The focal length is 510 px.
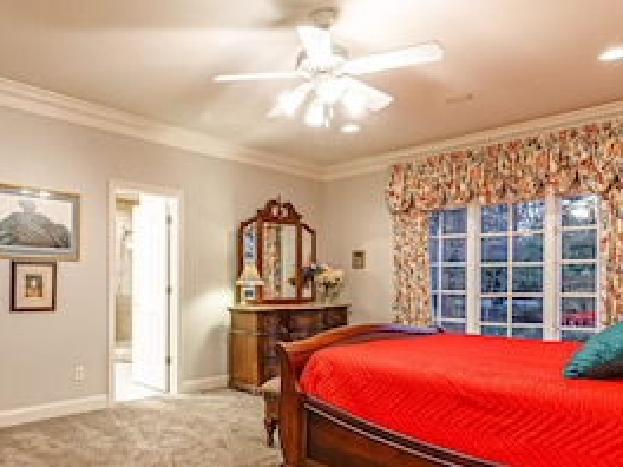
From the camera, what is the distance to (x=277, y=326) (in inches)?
208

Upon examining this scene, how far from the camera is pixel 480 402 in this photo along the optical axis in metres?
2.30

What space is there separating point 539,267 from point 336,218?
2.27 metres

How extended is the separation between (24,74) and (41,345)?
6.80 feet

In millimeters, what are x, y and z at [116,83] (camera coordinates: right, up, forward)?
(-1494, 1111, 3729)

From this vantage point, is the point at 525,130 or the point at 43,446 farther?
the point at 525,130

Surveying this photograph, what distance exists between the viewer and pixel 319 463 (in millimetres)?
2802

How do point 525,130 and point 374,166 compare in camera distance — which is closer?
point 525,130

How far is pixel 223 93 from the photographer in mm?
4022

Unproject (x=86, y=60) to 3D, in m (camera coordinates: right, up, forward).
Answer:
(-1.54, 1.15, 3.31)

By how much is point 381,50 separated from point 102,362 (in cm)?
326

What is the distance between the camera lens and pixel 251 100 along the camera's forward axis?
4200mm

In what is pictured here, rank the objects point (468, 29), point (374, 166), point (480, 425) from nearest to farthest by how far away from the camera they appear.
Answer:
point (480, 425), point (468, 29), point (374, 166)

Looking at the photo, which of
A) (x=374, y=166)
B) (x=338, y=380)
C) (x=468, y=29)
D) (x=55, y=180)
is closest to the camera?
(x=338, y=380)

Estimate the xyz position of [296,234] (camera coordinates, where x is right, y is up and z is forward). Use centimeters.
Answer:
(-26, -4, 610)

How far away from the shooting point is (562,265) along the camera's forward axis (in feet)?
16.7

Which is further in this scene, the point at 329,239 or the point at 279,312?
the point at 329,239

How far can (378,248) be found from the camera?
6109mm

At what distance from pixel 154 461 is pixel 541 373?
2.23 m

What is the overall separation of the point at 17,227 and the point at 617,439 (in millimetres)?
3800

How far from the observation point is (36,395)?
12.1 ft

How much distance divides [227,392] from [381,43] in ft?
11.5

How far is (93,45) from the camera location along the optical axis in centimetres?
312
